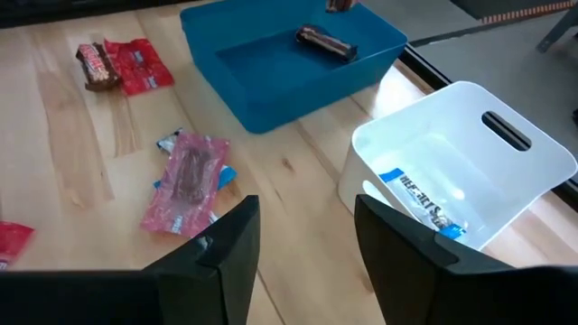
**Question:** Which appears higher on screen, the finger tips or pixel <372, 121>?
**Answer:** pixel <372, 121>

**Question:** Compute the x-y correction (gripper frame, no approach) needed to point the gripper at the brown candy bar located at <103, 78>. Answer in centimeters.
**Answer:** left by 23.3, up by 2.6

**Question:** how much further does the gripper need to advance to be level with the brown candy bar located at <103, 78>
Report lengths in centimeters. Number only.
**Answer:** 26.7

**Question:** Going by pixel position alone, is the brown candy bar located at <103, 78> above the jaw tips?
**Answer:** yes

